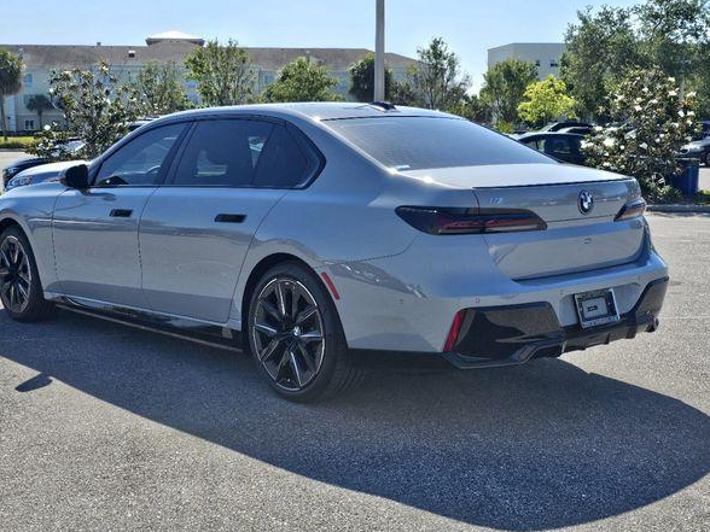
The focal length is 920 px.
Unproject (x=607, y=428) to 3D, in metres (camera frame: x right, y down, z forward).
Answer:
(1.25, 0.81, 4.55)

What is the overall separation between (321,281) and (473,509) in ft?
5.09

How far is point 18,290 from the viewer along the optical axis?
7.09m

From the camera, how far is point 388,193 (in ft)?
14.7

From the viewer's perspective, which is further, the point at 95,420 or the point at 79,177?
the point at 79,177

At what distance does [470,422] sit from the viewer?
4649mm

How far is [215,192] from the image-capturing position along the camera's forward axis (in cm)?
542

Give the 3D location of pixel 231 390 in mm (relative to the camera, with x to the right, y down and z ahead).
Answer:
(-712, 715, 5268)

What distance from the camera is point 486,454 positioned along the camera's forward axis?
13.8 feet

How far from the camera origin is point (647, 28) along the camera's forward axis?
63121 mm

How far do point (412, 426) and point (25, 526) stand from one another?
1923 millimetres

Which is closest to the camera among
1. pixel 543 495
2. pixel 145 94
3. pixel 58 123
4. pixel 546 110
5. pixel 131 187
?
pixel 543 495

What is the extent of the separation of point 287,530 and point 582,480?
129cm

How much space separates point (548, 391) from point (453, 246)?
141cm

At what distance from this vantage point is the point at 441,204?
4.28 m

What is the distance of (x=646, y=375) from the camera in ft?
18.2

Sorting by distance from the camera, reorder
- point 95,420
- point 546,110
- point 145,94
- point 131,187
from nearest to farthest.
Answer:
point 95,420 < point 131,187 < point 145,94 < point 546,110

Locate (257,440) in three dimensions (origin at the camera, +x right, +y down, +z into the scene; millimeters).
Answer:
(-467, 841, 4403)

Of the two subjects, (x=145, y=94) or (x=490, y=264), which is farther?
(x=145, y=94)

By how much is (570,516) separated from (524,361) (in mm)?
969

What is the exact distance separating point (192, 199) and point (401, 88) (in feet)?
223

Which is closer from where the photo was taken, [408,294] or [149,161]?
[408,294]

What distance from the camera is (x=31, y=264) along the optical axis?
6893 millimetres
